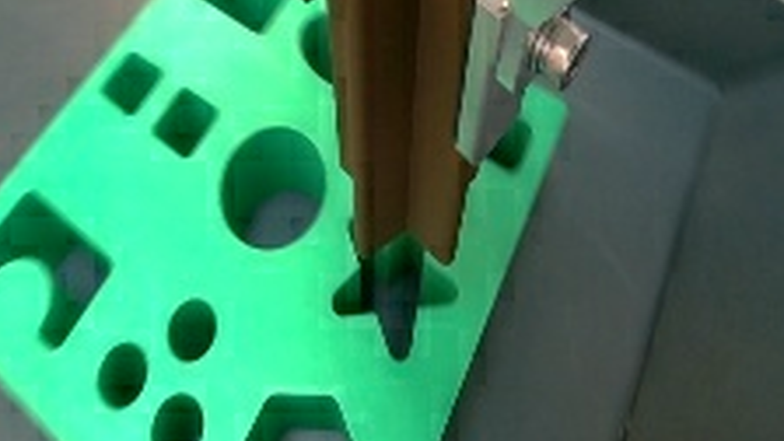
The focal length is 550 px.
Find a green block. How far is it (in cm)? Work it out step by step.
Pixel: (124, 288)
Endpoints: (31, 148), (457, 392)
Apparent span = sqrt((457 - 31)**2 + (392 - 148)**2) = 491 px
True span ~ 23.0 cm
Depth = focal length * true span / apparent span = 550 * 23.0 / 491 = 25.8 cm
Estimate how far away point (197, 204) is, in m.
0.266
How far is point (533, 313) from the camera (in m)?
0.293
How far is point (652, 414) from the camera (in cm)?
25.8
